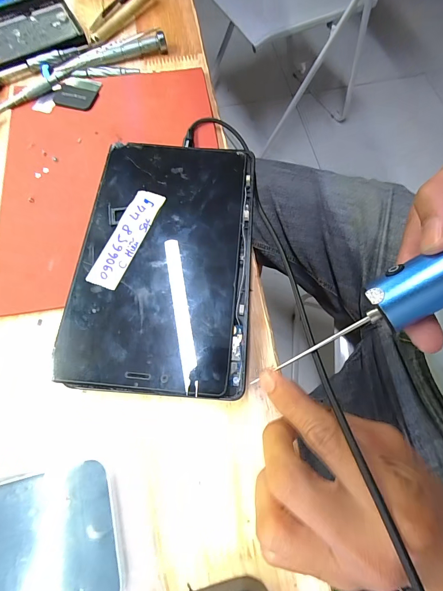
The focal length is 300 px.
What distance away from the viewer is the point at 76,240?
9.87 inches

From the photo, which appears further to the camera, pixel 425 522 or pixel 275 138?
pixel 275 138

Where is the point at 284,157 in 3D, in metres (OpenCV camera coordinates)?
(0.251, -0.545, 1.207)

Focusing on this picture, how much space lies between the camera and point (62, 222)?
0.26 meters

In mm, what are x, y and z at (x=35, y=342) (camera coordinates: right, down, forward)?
(-140, 35, 230)

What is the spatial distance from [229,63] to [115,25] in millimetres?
1008

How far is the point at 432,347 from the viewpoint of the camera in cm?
15.9

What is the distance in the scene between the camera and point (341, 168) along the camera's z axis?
49.41 inches

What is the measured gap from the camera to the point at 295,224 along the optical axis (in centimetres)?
47.6

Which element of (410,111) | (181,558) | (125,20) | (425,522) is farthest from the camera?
(410,111)

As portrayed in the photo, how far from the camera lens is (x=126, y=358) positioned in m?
0.21

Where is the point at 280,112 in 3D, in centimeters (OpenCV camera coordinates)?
(25.2, -77.6, 129.1)

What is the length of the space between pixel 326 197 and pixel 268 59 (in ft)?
3.44

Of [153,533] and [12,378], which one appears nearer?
[153,533]

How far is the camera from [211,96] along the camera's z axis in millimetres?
313

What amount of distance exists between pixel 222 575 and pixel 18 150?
364mm

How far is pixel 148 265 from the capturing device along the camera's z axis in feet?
0.76

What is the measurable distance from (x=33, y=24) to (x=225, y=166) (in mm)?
300

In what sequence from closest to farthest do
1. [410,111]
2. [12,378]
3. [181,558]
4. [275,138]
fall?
[181,558], [12,378], [275,138], [410,111]

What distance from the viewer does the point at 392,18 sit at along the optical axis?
4.283 feet

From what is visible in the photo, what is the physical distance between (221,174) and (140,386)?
18.0cm

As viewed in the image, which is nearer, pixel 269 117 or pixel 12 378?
pixel 12 378

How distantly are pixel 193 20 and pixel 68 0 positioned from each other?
0.15 metres
